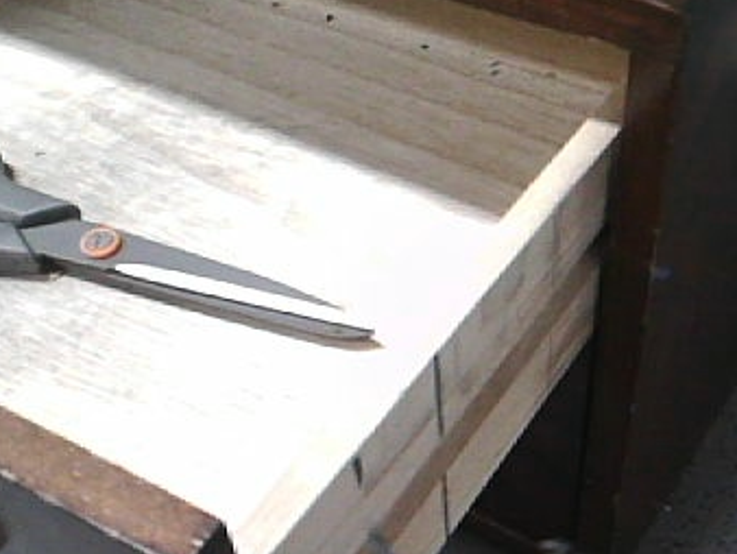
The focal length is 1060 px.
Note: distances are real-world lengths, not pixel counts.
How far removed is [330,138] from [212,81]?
0.179 feet

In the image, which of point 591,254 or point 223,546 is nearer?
point 223,546

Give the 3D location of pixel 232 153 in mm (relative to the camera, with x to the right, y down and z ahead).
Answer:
(-41, -37, 332)

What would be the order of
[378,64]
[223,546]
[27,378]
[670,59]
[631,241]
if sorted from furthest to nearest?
1. [378,64]
2. [27,378]
3. [631,241]
4. [670,59]
5. [223,546]

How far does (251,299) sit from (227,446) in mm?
46

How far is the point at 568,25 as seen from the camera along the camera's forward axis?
0.752ft

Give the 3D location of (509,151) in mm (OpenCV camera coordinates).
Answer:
(42, -37, 316)

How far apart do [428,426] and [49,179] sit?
17.5 centimetres

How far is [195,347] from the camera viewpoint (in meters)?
0.272

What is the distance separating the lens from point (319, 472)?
175 mm

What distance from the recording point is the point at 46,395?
10.43 inches

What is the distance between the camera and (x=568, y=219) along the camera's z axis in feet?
0.752

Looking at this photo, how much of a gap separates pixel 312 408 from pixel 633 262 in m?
0.083

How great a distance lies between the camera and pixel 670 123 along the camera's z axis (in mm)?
225

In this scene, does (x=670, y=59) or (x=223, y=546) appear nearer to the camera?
(x=223, y=546)

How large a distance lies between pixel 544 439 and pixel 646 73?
124 millimetres

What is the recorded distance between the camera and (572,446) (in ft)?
0.991

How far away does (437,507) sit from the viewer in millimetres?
220

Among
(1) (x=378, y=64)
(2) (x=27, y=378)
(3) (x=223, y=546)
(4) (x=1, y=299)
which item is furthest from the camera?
(1) (x=378, y=64)

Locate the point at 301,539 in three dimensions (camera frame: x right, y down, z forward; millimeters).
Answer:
(-11, 42, 172)

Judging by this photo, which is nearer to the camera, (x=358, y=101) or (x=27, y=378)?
(x=27, y=378)

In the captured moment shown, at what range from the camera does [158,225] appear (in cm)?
31.0

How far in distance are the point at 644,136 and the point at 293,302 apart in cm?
9.9
